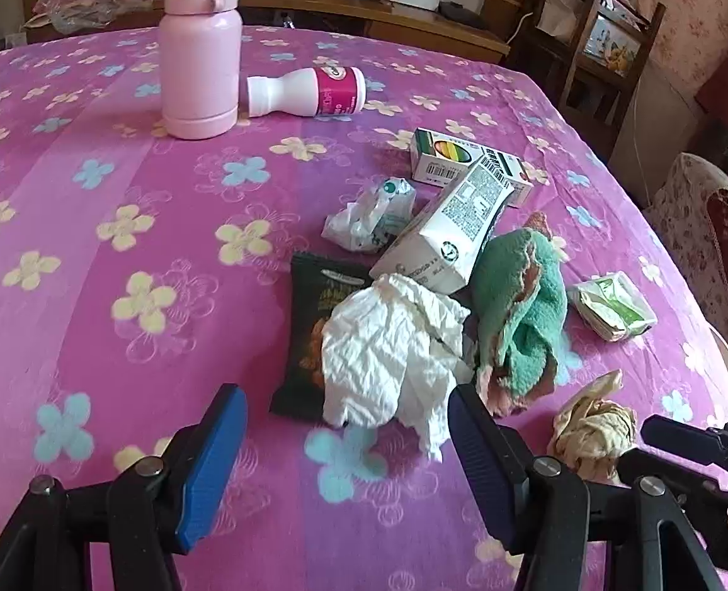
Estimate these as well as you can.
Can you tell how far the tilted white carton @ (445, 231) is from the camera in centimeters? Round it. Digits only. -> 19
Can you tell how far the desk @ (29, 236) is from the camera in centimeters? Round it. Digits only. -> 19
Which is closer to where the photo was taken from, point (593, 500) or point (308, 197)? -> point (593, 500)
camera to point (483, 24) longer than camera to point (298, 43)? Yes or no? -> Yes.
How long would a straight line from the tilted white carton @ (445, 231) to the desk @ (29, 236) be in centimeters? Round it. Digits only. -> 27
